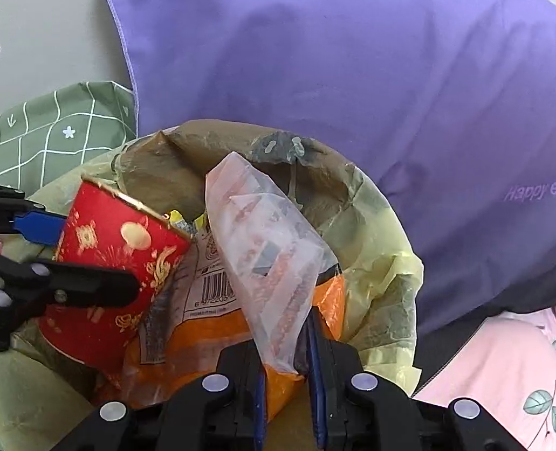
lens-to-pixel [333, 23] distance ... 0.21 m
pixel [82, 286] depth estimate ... 0.12 m
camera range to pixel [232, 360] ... 0.09 m
